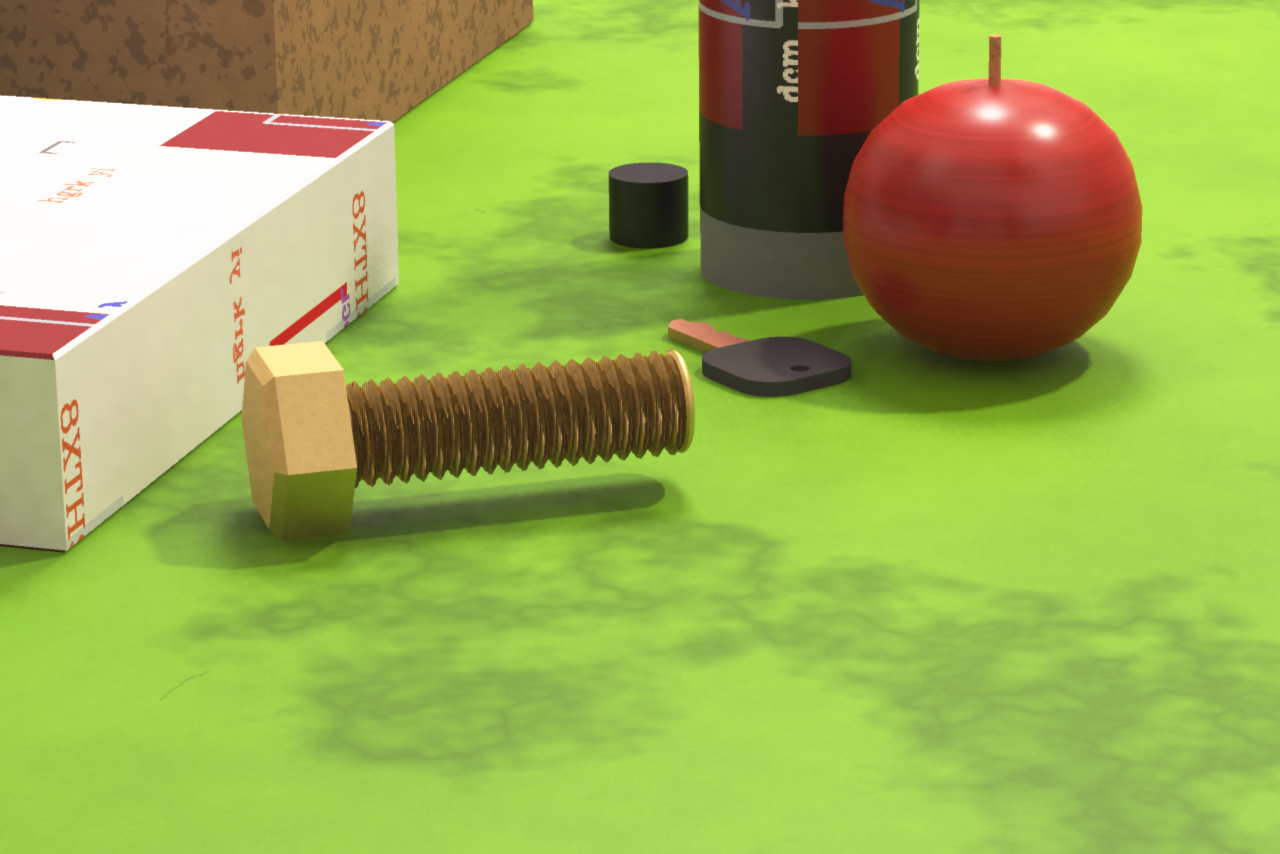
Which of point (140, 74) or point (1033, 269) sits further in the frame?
point (140, 74)

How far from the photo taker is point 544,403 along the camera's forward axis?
28.36 inches

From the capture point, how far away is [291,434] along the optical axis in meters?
0.70

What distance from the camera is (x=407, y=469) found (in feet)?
2.35

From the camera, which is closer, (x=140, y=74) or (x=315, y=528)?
(x=315, y=528)

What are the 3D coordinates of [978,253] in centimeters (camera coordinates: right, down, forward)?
(6.7, -3.4, 77.7)

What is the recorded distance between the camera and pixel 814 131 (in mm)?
838

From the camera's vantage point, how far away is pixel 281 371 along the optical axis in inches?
27.75

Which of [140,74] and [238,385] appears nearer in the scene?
[238,385]

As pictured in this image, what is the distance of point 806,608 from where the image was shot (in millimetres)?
677

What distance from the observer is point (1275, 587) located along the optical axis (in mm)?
685

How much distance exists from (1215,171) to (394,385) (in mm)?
297

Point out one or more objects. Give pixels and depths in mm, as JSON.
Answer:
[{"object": "cap", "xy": [648, 205], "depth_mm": 885}]

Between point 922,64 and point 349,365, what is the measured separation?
11.48 inches

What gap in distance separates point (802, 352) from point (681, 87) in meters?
0.24

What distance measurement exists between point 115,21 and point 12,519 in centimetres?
24.4

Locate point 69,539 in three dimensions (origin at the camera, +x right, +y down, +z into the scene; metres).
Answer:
(-0.102, 0.020, 0.707)

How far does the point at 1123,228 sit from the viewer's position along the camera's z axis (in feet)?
2.59
